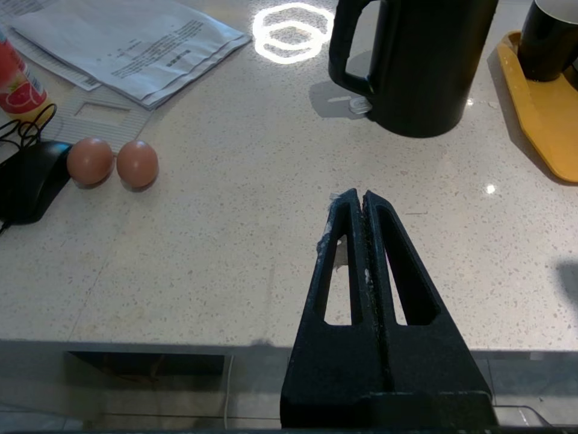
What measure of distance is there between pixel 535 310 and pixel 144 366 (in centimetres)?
104.4

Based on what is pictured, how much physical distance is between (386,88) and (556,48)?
10.00 inches

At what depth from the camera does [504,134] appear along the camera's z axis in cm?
49.8

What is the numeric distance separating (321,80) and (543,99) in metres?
0.33

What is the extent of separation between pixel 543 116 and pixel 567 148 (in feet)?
0.20

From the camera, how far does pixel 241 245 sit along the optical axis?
0.43m

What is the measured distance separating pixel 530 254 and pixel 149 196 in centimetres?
44.7

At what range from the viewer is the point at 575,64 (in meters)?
0.53

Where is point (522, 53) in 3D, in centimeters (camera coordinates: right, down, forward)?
(34.1, -23.9, 53.2)

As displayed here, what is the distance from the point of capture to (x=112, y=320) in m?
0.40

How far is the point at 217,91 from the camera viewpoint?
0.58 m

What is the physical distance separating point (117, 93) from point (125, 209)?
0.21 meters

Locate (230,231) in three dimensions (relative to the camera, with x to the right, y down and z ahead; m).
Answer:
(-0.066, 0.016, 0.445)

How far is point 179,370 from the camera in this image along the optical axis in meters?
1.17

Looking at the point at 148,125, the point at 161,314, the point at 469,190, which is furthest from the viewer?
the point at 148,125

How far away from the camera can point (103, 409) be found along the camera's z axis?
1186 millimetres

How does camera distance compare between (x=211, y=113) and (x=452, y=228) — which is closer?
(x=452, y=228)

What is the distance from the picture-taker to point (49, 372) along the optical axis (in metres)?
1.00

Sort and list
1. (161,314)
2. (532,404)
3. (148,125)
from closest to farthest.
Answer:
(161,314), (148,125), (532,404)

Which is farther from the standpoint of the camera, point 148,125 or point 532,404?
point 532,404

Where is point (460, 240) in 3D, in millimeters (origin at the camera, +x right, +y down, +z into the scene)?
(192, 26, 415)

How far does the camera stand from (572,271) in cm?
38.4

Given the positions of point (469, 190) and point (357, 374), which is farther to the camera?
point (469, 190)
